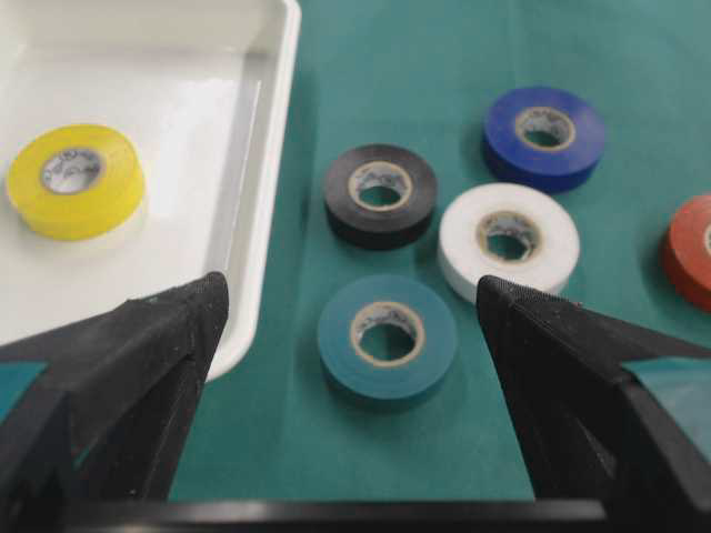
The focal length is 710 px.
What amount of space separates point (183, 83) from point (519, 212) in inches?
9.70

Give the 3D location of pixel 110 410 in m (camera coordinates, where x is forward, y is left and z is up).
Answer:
(0.106, 0.036, -0.022)

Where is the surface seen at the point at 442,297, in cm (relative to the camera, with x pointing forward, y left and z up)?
(39.9, -5.1, -2.0)

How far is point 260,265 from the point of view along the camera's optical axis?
1.166 ft

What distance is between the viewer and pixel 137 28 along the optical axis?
0.501m

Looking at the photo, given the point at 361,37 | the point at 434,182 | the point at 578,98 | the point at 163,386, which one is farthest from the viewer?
the point at 361,37

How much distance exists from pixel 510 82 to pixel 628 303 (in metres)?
0.184

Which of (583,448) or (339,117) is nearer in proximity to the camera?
(583,448)

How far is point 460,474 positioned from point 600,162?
227 millimetres

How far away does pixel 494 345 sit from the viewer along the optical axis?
153 mm

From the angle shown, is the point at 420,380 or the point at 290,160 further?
the point at 290,160

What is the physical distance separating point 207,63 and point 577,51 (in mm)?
266

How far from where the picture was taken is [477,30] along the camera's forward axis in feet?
1.731

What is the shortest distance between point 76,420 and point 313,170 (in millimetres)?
364

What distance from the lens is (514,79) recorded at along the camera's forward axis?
0.499 metres

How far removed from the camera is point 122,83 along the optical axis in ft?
1.608

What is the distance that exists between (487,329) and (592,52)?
1.373ft

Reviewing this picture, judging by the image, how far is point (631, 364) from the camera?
0.102 m

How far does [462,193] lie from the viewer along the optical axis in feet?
1.445

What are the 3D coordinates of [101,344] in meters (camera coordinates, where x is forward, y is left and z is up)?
(0.113, 0.040, -0.013)

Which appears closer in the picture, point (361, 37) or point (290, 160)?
point (290, 160)

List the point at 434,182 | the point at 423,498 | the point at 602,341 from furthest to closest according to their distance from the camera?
the point at 434,182 > the point at 423,498 > the point at 602,341

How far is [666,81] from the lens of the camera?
49.9 centimetres
